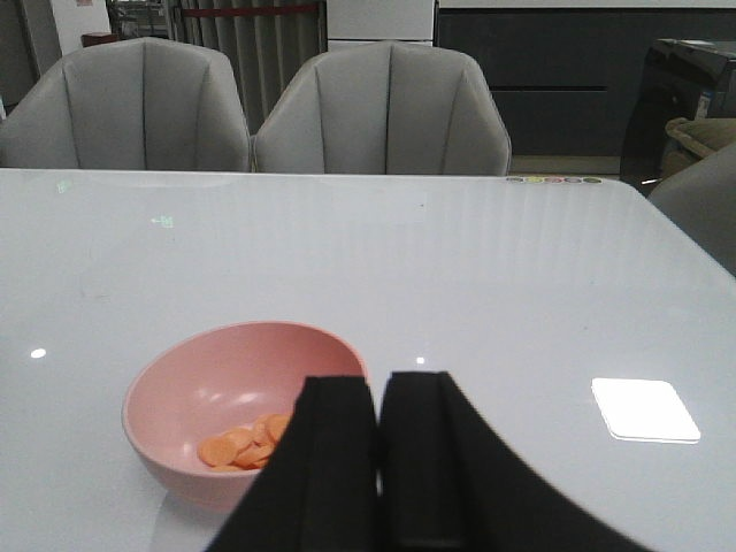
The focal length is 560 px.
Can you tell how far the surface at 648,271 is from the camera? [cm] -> Around 57.5 centimeters.
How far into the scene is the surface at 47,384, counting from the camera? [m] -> Around 0.413 meters.
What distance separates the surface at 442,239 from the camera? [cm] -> It's 64.7 centimeters away.
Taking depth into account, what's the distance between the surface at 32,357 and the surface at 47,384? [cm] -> Somewhere around 4.5 centimeters.
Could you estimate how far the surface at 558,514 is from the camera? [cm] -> 7.1 centimeters.
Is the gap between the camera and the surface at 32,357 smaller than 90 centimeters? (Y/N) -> Y
